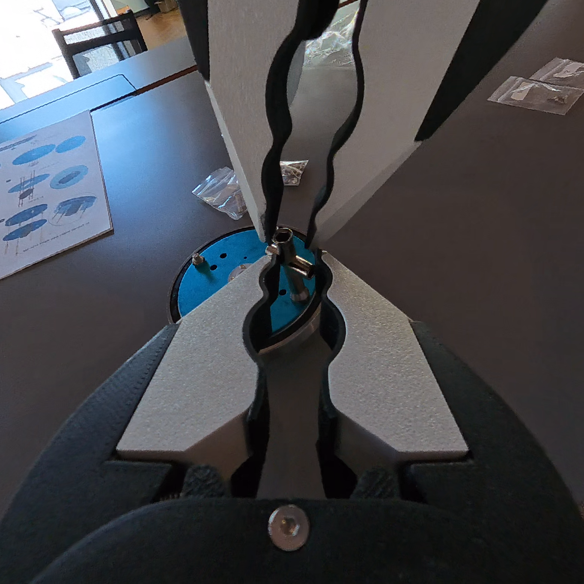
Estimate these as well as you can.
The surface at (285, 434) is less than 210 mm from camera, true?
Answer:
Yes
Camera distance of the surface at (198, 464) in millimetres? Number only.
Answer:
65
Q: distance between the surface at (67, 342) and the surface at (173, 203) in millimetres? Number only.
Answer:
138
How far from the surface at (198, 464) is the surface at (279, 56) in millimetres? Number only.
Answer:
104
